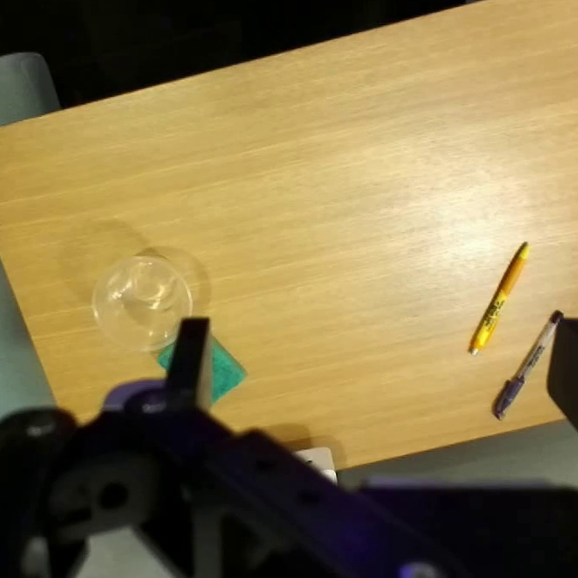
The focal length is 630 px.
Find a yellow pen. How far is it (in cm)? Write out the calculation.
Pixel: (490, 319)
Edges: (473, 354), (527, 244)
Apparent size = √((527 - 473)² + (354 - 244)²) = 123 px
Real size ≈ 13.3 cm
Distance = focal length × real size / apparent size = 630 × 13.3 / 123 = 68.1 cm
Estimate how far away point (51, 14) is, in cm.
132.1
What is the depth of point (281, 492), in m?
0.09
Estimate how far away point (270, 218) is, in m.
0.66
